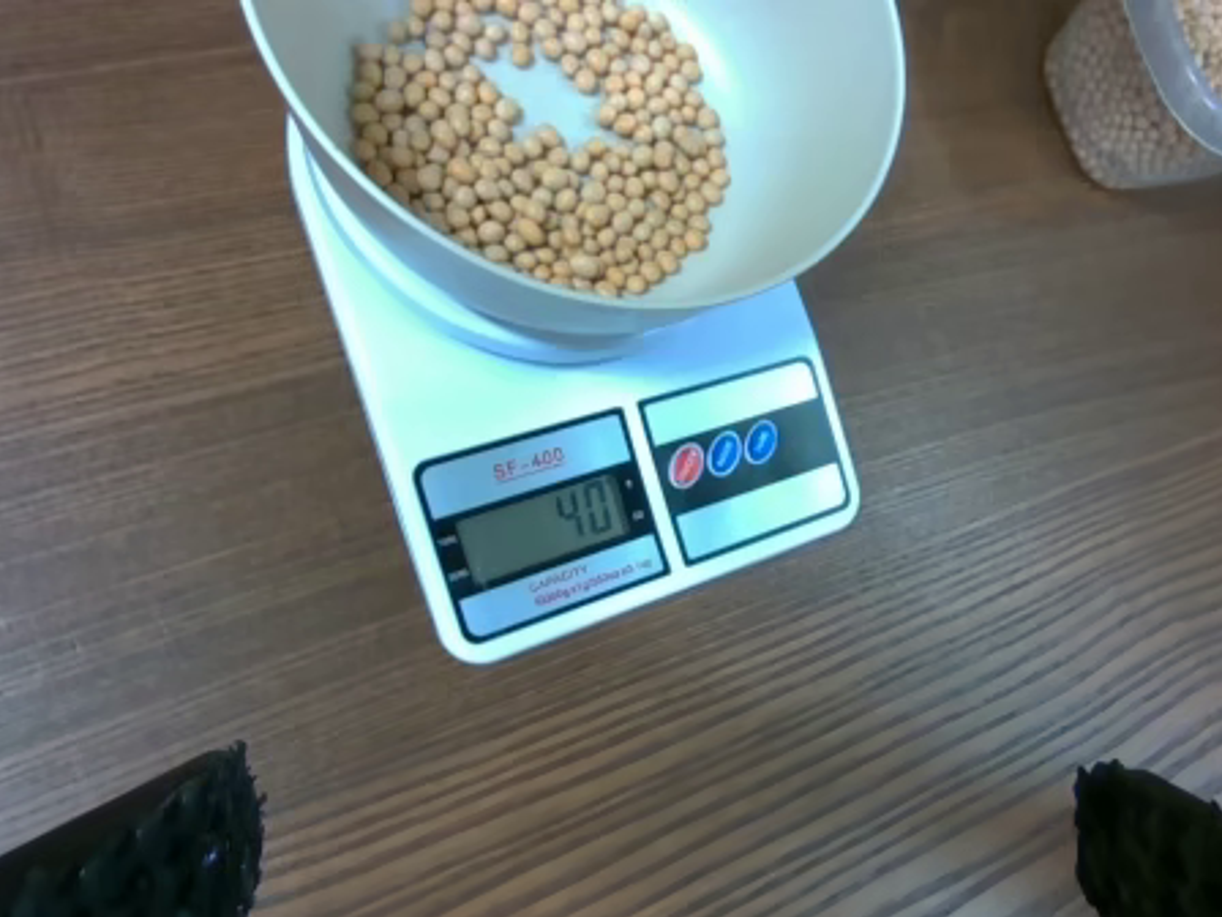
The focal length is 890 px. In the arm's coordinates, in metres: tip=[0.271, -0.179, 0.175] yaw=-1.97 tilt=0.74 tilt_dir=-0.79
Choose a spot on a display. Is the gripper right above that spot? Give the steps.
Display: pixel (527, 533)
Spot straight below the gripper: (479, 730)
Error right in the image ≈ 0.009 m
Error up in the image ≈ 0.058 m
Image right, in the arm's axes = (cos(yaw), sin(yaw)) = (cos(-1.97), sin(-1.97)) = (-0.389, -0.921)
Image up, in the arm's axes = (-sin(yaw), cos(yaw)) = (0.921, -0.389)
Move = error right × image right + error up × image up = 0.009 × (-0.389, -0.921) + 0.058 × (0.921, -0.389) = (0.050, -0.031) m
Goal = tip + move = (0.271, -0.179) + (0.050, -0.031) = (0.321, -0.210) m
Length of the move = √(0.050² + (-0.031)²) = 0.059 m
Lined up (within 0.02 m)? 0.059 ≥ 0.02, so no
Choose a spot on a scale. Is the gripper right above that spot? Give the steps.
Scale: pixel (617, 465)
Spot straight below the gripper: (479, 730)
Error right in the image ≈ 0.036 m
Error up in the image ≈ 0.081 m
Image right, in the arm's axes = (cos(yaw), sin(yaw)) = (cos(-1.97), sin(-1.97)) = (-0.389, -0.921)
Image up, in the arm's axes = (-sin(yaw), cos(yaw)) = (0.921, -0.389)
Move = error right × image right + error up × image up = 0.036 × (-0.389, -0.921) + 0.081 × (0.921, -0.389) = (0.061, -0.065) m
Goal = tip + move = (0.271, -0.179) + (0.061, -0.065) = (0.332, -0.244) m
Length of the move = √(0.061² + (-0.065)²) = 0.089 m
Lined up (within 0.02 m)? 0.089 ≥ 0.02, so no
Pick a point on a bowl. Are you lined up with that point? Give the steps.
Bowl: pixel (800, 55)
Spot straight below the gripper: (479, 730)
Error right in the image ≈ 0.075 m
Error up in the image ≈ 0.201 m
Image right, in the arm's axes = (cos(yaw), sin(yaw)) = (cos(-1.97), sin(-1.97)) = (-0.389, -0.921)
Image up, in the arm's axes = (-sin(yaw), cos(yaw)) = (0.921, -0.389)
Move = error right × image right + error up × image up = 0.075 × (-0.389, -0.921) + 0.201 × (0.921, -0.389) = (0.156, -0.147) m
Goal = tip + move = (0.271, -0.179) + (0.156, -0.147) = (0.427, -0.326) m
Length of the move = √(0.156² + (-0.147)²) = 0.214 m
Lined up (within 0.02 m)? 0.214 ≥ 0.02, so no
